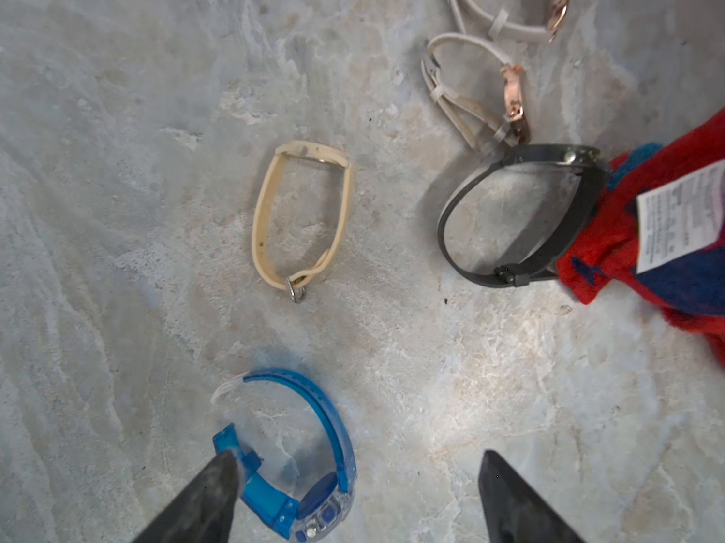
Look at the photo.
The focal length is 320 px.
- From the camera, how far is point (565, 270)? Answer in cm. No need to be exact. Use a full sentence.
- Seen from the camera, point (565, 270) lies at a depth of 17 cm.
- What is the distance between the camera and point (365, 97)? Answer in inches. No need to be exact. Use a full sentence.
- Point (365, 97) appears at a camera distance of 7 in.
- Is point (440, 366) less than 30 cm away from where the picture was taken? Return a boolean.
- true
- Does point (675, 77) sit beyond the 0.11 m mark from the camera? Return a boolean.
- true
